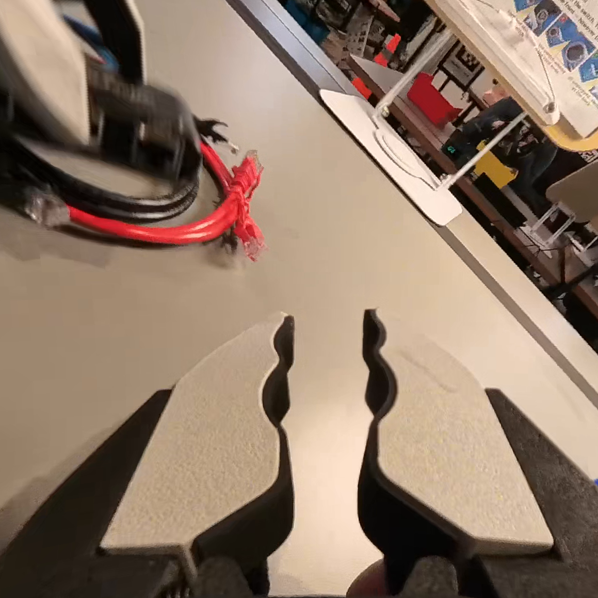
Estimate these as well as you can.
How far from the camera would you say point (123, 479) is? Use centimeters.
7.3 centimeters.

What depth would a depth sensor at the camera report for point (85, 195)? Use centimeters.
19.6 centimeters.

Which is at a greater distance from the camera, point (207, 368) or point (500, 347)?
Point (500, 347).

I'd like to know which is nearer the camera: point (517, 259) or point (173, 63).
Point (173, 63).

